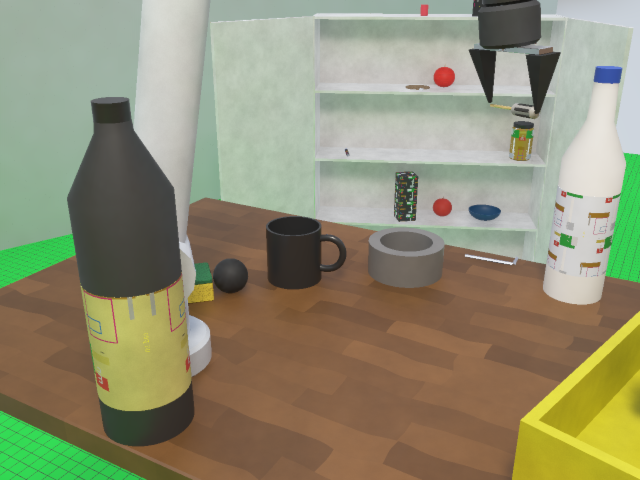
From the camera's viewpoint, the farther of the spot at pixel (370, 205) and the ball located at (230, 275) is the spot at pixel (370, 205).
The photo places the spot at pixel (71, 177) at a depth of 3.121m.
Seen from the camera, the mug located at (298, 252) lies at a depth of 0.871m.
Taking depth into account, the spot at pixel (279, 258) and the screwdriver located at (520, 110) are 0.368m apart.
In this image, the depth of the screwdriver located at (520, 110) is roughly 0.695m.
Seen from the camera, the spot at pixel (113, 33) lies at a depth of 3.043m.
